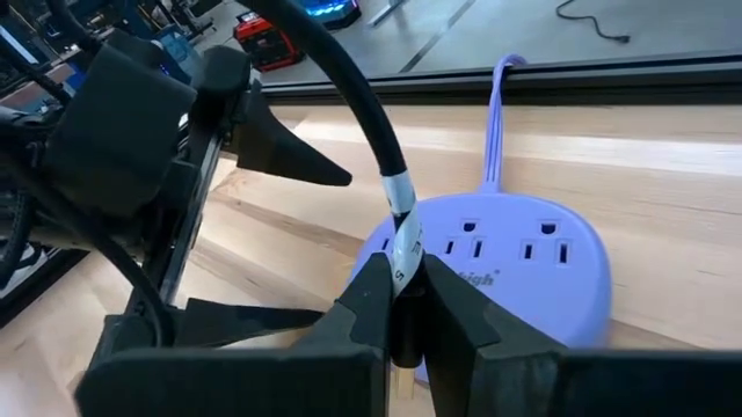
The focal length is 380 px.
(1) how much further forward from the fingertips to the strip near (x=510, y=261)
Round it.
Solution: Close to 4cm.
(2) Is the strip near (x=510, y=261) rightward of where the gripper currently is? Return a boolean.
Solution: true
